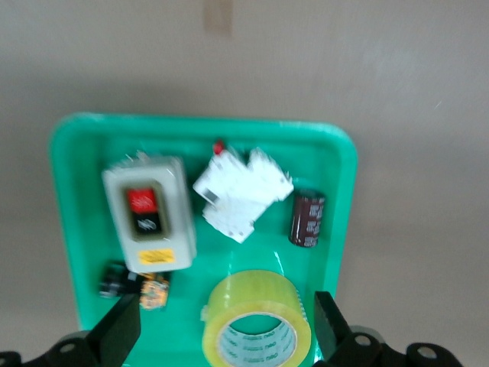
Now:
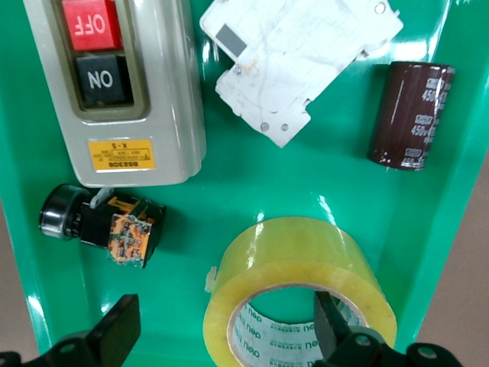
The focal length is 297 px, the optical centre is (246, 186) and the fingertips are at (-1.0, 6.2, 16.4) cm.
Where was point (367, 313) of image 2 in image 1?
[293, 324]
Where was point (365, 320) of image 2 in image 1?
[293, 329]
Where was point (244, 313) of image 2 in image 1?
[226, 331]
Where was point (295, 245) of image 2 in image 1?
[252, 291]
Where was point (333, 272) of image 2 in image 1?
[273, 305]
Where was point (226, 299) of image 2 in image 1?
[215, 325]
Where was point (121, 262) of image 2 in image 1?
[149, 309]
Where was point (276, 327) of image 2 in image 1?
[246, 338]
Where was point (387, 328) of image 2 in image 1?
[306, 332]
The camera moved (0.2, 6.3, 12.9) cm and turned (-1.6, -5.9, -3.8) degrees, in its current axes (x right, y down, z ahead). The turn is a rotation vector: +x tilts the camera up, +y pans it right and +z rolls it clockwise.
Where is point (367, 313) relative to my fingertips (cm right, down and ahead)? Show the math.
In image 1: (293, 324)
Lens distortion: small
Without the rotation = (293, 324) rotated by (1.6, 5.9, 3.8) degrees = (315, 321)
Parallax in x = 315 − 367 = -52 px
Pixels from centre = 315 − 246 = 69 px
Depth = (focal length × move right − pixels from centre × move ahead) / parallax = (297 × 0.2 − 69 × 12.9) / (-52) = (59.4 − 890.1) / (-52) = -830.7 / (-52) = 16.0 cm
Right of the camera = (x − centre x) × depth / focal length = (367 − 246) × 16.0 / 297 = 6.5 cm
Down from the camera = (y − centre y) × depth / focal length = (313 − 186) × 16.0 / 297 = 6.8 cm
From the fingertips = (right, down, depth) − fingertips = (6.5, 6.8, 16.0) − (-1.0, 6.2, 16.4) = (7.5, 0.6, -0.4) cm
Between the fingers? no
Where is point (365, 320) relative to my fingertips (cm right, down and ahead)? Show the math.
In image 1: (293, 329)
Lens distortion: small
Without the rotation = (293, 329) rotated by (1.6, 5.9, 3.8) degrees = (315, 325)
Parallax in x = 315 − 365 = -50 px
Pixels from centre = 315 − 246 = 69 px
Depth = (focal length × move right − pixels from centre × move ahead) / parallax = (297 × 0.2 − 69 × 12.9) / (-50) = (59.4 − 890.1) / (-50) = -830.7 / (-50) = 16.6 cm
Right of the camera = (x − centre x) × depth / focal length = (365 − 246) × 16.6 / 297 = 6.7 cm
Down from the camera = (y − centre y) × depth / focal length = (320 − 186) × 16.6 / 297 = 7.5 cm
From the fingertips = (right, down, depth) − fingertips = (6.7, 7.5, 16.6) − (-1.0, 6.2, 16.4) = (7.7, 1.3, 0.2) cm
Between the fingers? no
